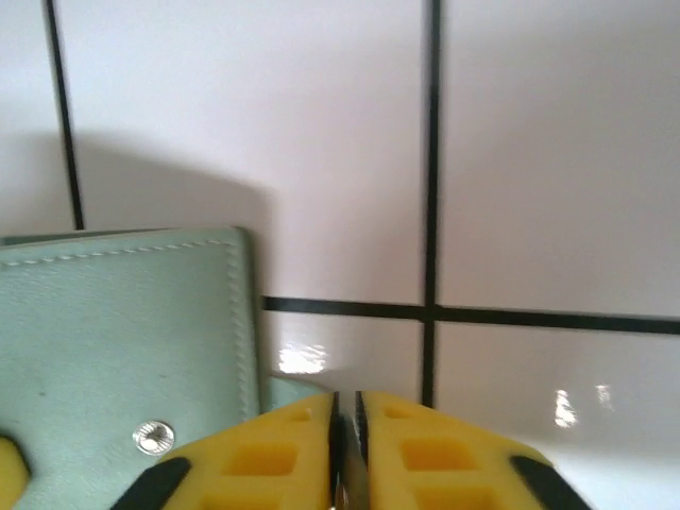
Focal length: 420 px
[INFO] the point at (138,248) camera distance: 0.10 m
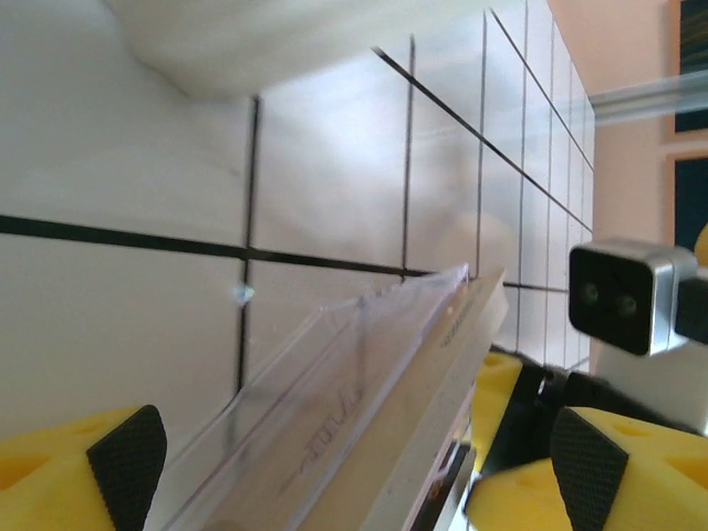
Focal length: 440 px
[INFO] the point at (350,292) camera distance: 0.19 m
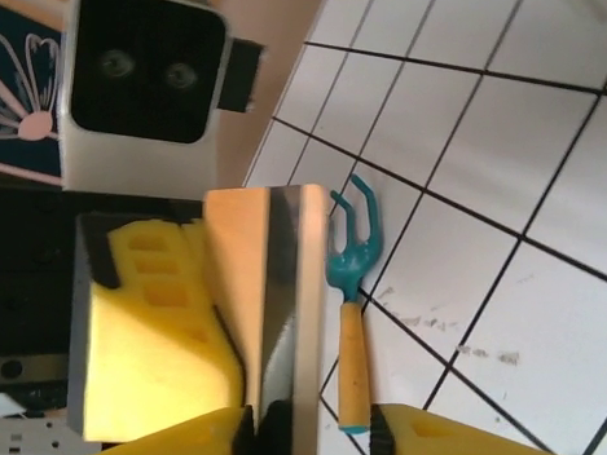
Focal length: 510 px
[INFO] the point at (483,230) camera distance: 0.36 m
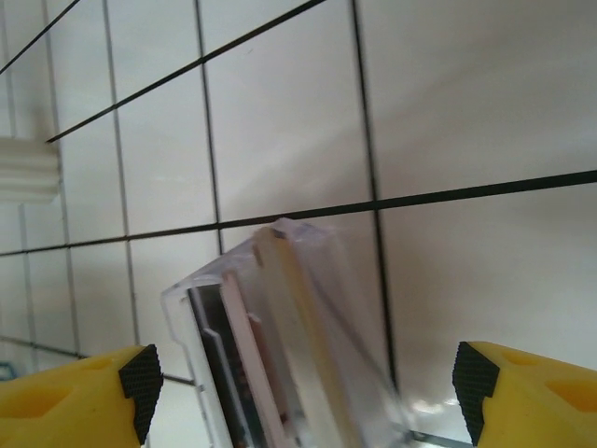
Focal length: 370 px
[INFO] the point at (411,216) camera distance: 0.15 m
